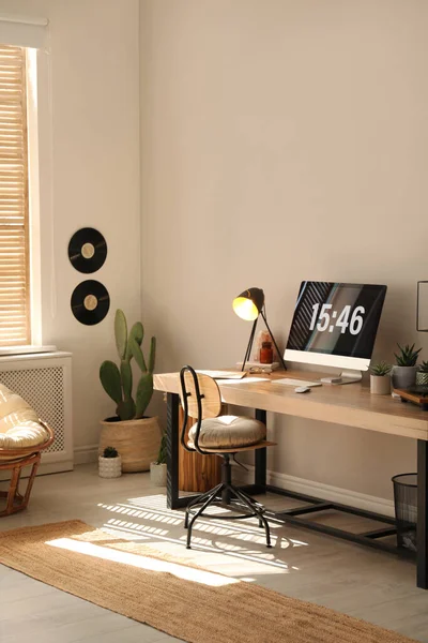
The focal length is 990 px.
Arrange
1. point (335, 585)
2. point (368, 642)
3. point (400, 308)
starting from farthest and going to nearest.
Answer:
1. point (400, 308)
2. point (335, 585)
3. point (368, 642)

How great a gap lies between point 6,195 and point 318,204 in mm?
2071

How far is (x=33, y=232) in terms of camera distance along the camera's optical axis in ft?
20.5

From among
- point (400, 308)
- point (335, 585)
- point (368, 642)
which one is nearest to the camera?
point (368, 642)

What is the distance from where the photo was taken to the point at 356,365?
15.8 feet

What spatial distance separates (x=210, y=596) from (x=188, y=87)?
3.42 m

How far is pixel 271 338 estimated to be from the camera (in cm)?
546

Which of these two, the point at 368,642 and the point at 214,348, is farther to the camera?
the point at 214,348

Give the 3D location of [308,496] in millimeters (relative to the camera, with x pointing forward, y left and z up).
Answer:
(5262, -503, -929)

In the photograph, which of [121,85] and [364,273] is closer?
[364,273]

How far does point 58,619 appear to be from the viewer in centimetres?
367

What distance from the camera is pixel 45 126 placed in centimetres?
622

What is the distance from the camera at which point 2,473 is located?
5957 millimetres

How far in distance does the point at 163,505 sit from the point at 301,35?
2638 millimetres

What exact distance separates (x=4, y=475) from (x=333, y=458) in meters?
2.03

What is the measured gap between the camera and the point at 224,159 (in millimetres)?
5910

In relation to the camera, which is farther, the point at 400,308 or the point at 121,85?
the point at 121,85

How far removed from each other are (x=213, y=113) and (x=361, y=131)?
1.26 m

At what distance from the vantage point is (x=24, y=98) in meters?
6.21

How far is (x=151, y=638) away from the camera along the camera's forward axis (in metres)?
3.48

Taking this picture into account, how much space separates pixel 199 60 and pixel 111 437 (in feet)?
7.87

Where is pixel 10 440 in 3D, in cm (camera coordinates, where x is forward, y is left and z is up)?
(506, 104, -61)

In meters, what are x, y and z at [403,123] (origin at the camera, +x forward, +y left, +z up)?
(4.76, -0.91, 0.95)
